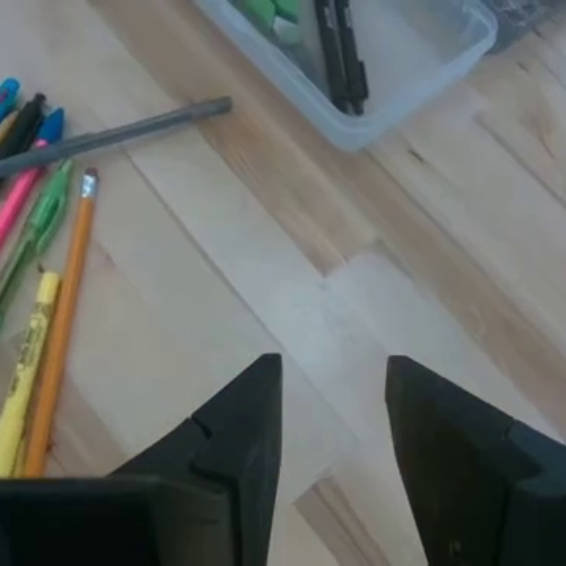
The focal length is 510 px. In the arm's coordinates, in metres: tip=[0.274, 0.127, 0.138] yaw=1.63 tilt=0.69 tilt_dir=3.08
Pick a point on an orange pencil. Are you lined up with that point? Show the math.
Orange pencil: pixel (57, 346)
Spot straight below the gripper: (277, 423)
Error right in the picture ≈ -0.112 m
Error up in the picture ≈ 0.036 m
Picture right, in the arm's axes = (cos(yaw), sin(yaw)) = (cos(1.63), sin(1.63)) = (-0.059, 0.998)
Picture up, in the arm's axes = (-sin(yaw), cos(yaw)) = (-0.998, -0.059)
Move = error right × picture right + error up × picture up = -0.112 × (-0.059, 0.998) + 0.036 × (-0.998, -0.059) = (-0.029, -0.114) m
New position = tip + move = (0.274, 0.127) + (-0.029, -0.114) = (0.245, 0.013) m
Distance to move = √((-0.029)² + (-0.114)²) = 0.118 m
Lined up (within 0.02 m)? 0.118 ≥ 0.02, so no
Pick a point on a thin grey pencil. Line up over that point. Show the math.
Thin grey pencil: pixel (88, 142)
Spot straight below the gripper: (277, 423)
Error right in the picture ≈ -0.111 m
Error up in the picture ≈ 0.156 m
Picture right, in the arm's axes = (cos(yaw), sin(yaw)) = (cos(1.63), sin(1.63)) = (-0.059, 0.998)
Picture up, in the arm's axes = (-sin(yaw), cos(yaw)) = (-0.998, -0.059)
Move = error right × picture right + error up × picture up = -0.111 × (-0.059, 0.998) + 0.156 × (-0.998, -0.059) = (-0.149, -0.120) m
New position = tip + move = (0.274, 0.127) + (-0.149, -0.120) = (0.125, 0.007) m
Distance to move = √((-0.149)² + (-0.120)²) = 0.191 m
Already lined up (within 0.02 m)? 0.191 ≥ 0.02, so no
